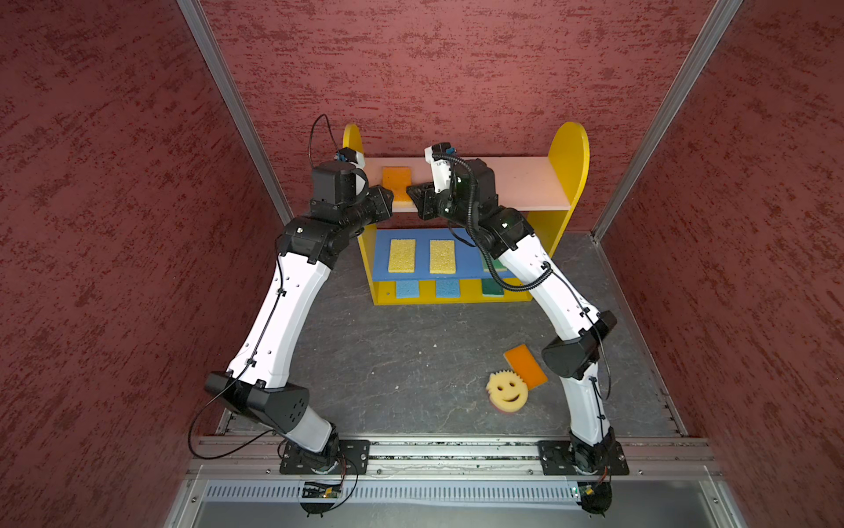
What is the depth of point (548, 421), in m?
0.812
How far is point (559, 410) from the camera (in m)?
0.831
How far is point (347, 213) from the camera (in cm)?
54.1
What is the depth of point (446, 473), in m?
0.737
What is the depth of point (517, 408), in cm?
80.3
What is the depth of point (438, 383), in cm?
86.9
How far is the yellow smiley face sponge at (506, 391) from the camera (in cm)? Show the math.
Endpoints: (493, 404), (520, 378)
Physical span ≈ 9.7 cm
Span in the image = sqrt((520 - 493)^2 + (404 - 378)^2) = 37 px
Focal length ≈ 320 px
Depth = focal length * physical span / span in the image = 320 * 9.7 / 37 = 83.9 cm
